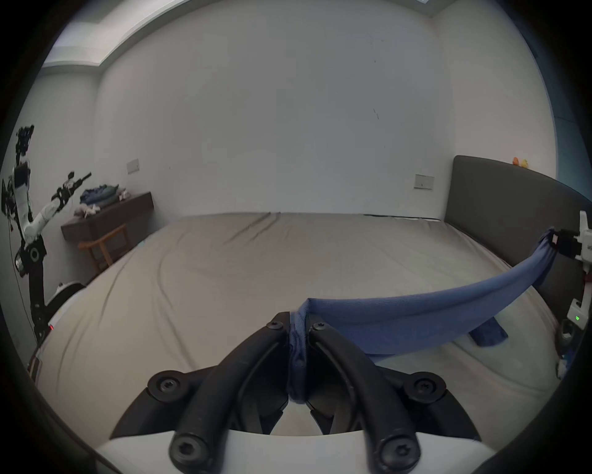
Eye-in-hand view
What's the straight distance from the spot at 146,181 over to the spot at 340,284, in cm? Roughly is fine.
149
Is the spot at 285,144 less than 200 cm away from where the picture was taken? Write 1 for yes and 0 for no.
1
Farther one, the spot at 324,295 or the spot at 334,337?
spot at 324,295
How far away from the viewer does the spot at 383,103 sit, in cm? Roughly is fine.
76
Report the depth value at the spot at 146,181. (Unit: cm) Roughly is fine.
98
